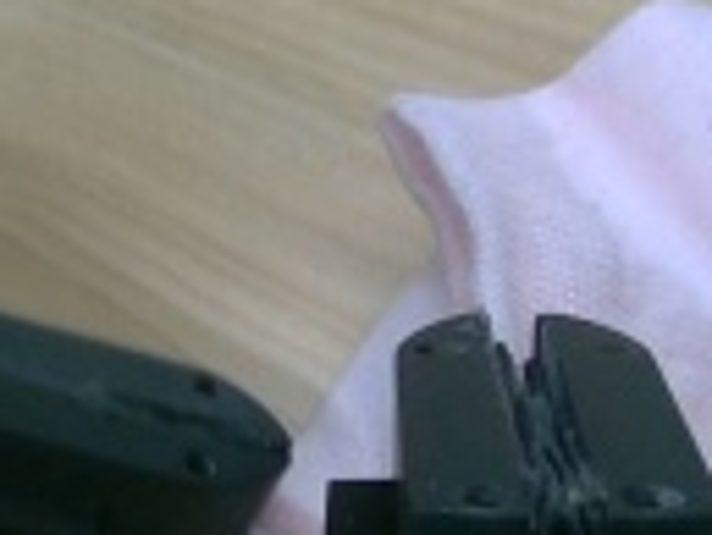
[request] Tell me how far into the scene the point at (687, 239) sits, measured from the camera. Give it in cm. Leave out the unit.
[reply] 12.4
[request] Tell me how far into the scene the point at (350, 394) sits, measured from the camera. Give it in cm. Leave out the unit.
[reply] 15.6
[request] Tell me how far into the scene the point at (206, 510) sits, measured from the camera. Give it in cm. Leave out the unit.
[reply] 13.7
